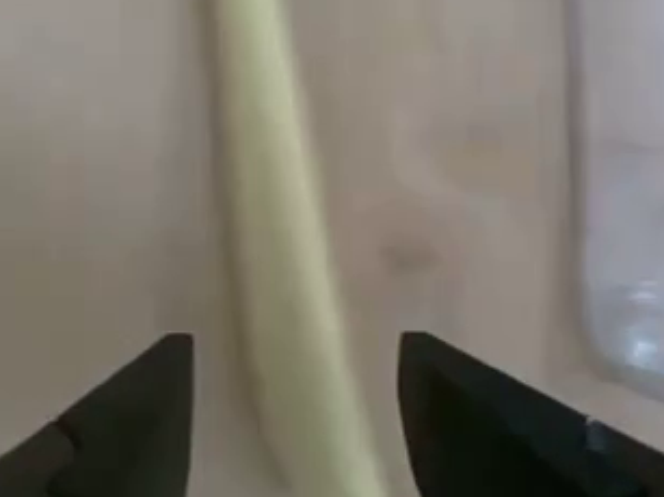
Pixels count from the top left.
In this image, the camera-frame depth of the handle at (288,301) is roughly fourteen centimetres.
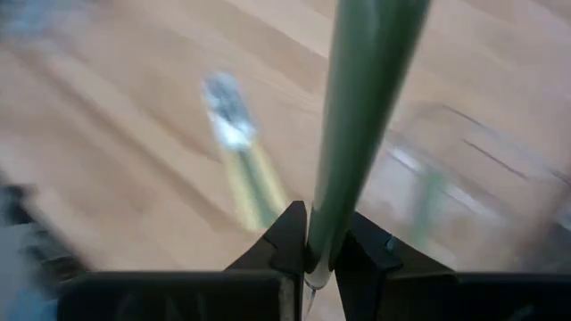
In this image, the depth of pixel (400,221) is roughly thirty-four centimetres.
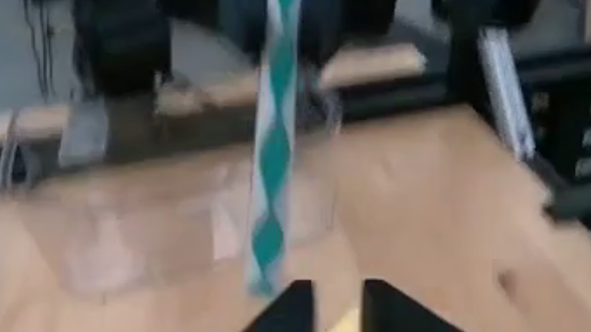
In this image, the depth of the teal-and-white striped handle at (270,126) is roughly twelve centimetres.
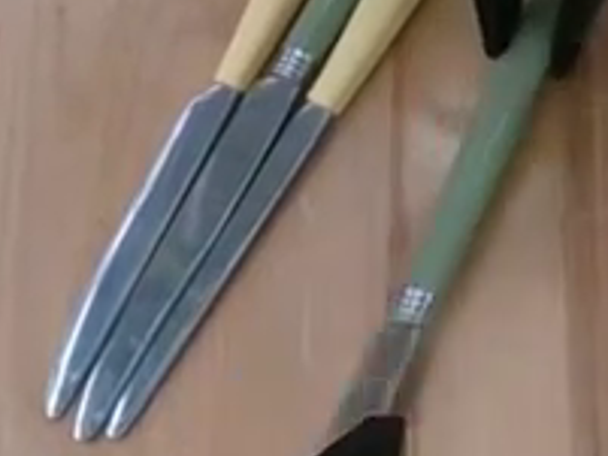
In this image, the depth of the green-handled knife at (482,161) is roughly twenty-six centimetres.
